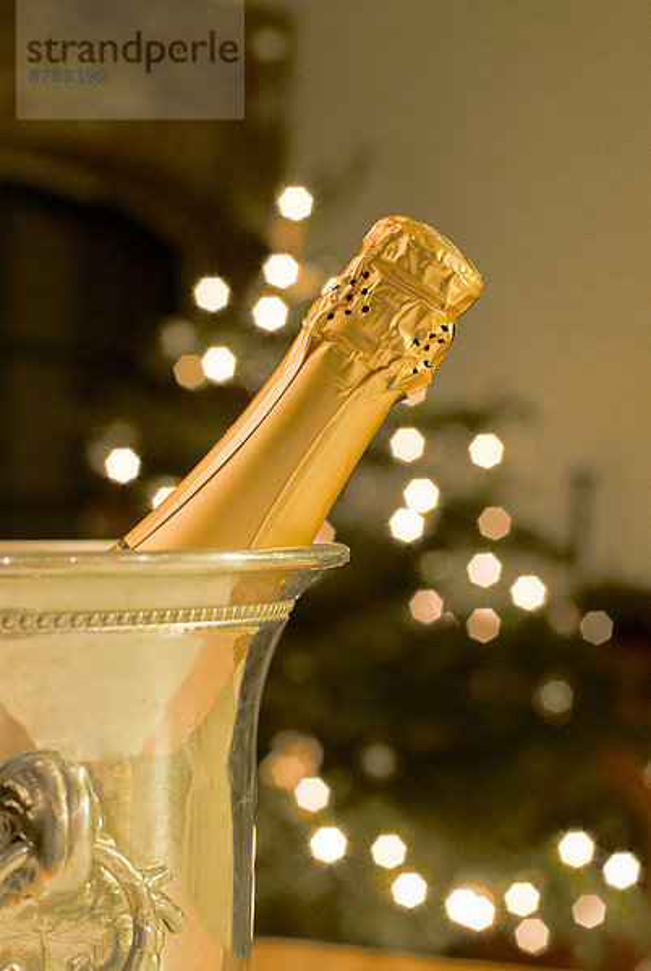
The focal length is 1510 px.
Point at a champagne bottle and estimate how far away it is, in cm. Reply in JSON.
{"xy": [324, 397], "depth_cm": 48.5}
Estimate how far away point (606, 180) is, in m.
0.669
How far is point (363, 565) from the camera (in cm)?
69.2
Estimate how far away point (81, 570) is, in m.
0.391
